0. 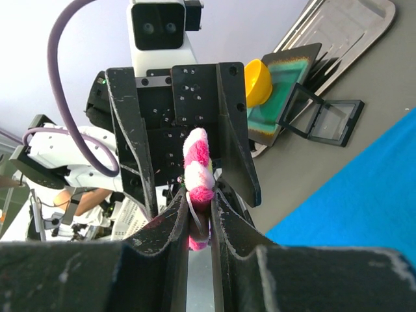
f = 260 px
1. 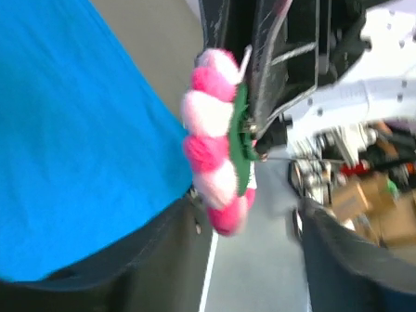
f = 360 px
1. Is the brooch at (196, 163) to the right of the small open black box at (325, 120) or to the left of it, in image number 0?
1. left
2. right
1
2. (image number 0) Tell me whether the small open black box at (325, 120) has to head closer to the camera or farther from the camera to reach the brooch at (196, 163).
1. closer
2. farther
1
